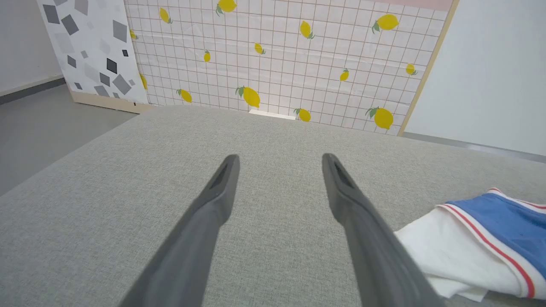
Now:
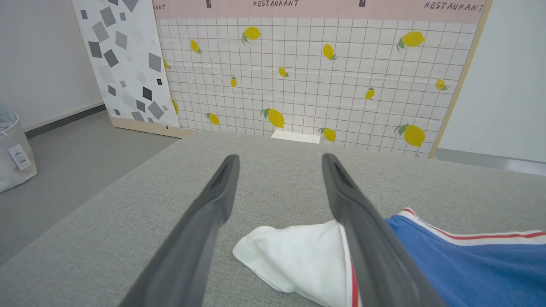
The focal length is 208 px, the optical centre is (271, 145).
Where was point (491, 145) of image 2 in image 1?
[451, 130]
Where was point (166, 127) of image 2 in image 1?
[134, 103]
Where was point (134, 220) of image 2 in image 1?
[91, 188]
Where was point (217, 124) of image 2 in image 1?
[189, 101]
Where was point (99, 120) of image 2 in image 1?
[58, 94]
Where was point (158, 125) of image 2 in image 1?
[124, 101]
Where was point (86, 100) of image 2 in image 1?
[43, 72]
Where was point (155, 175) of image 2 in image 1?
[117, 145]
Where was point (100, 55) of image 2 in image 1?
[58, 21]
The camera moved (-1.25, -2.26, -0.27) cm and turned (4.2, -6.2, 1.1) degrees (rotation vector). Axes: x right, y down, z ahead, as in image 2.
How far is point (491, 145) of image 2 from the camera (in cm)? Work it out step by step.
In image 1: (451, 130)
Lens distortion: too large to triangulate
Depth by eye ≈ 92.5 cm
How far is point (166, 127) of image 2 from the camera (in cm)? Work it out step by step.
In image 1: (134, 103)
Lens distortion: small
With the camera's turn undone = (134, 103) rotated by (-4.2, 6.2, -1.1) degrees = (165, 123)
Shift in y = 123 − 127 = -4 px, too small to triangulate
Depth by eye ≈ 125.0 cm
